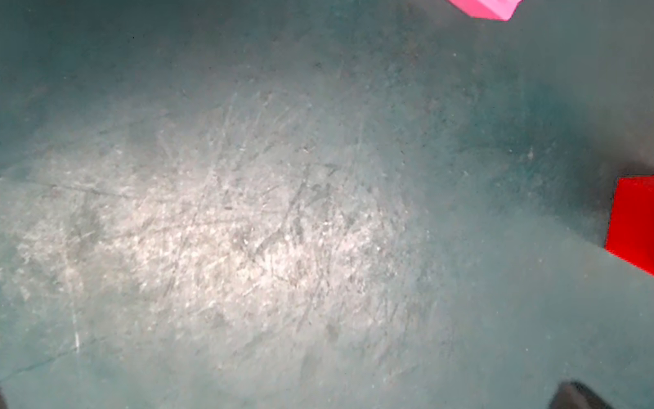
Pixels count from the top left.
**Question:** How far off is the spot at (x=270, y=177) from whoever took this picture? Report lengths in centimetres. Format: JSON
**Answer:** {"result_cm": 17.9}

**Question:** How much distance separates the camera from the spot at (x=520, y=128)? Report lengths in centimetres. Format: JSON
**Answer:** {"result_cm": 21.3}

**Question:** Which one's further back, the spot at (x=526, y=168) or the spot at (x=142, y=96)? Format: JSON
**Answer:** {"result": "spot at (x=526, y=168)"}

